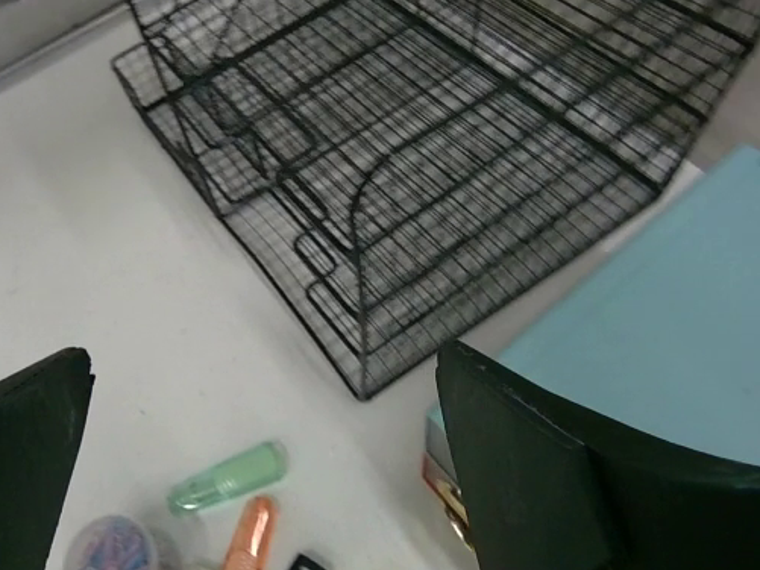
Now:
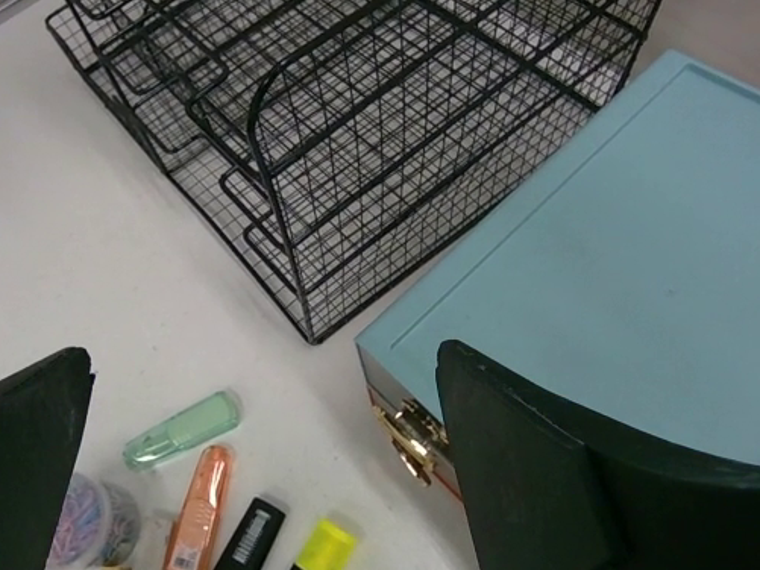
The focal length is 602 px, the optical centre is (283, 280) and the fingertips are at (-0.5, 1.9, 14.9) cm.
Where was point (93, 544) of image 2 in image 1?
out of view
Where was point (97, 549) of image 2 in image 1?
out of view
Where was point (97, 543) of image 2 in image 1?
out of view
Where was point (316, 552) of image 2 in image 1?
out of view
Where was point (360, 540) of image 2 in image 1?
out of view
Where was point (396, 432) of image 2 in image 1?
[454, 501]
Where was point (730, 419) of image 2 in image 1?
out of view
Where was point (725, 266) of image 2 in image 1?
out of view
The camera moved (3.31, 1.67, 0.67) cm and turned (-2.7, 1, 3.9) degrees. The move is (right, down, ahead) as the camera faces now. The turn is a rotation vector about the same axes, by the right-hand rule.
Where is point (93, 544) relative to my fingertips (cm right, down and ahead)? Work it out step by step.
Match in image 1: out of view, so can't triangulate
Depth ≈ 35.2 cm
Right of the camera ≈ -11.3 cm
Down from the camera ≈ 15.7 cm
From the fingertips = (right, down, depth) − fingertips = (-11.3, 15.7, 35.2) − (-0.5, 1.9, 14.9) = (-10.8, 13.8, 20.3) cm
If I closed now, would that point be between the fingertips? no
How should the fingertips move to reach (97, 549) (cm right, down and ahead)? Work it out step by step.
Match in image 1: out of view, so can't triangulate
Depth ≈ 35.1 cm
Right of the camera ≈ -11.0 cm
Down from the camera ≈ 15.9 cm
From the fingertips = (right, down, depth) − fingertips = (-11.0, 15.9, 35.1) − (-0.5, 1.9, 14.9) = (-10.5, 14.0, 20.2) cm
If I closed now, would that point be between the fingertips? no
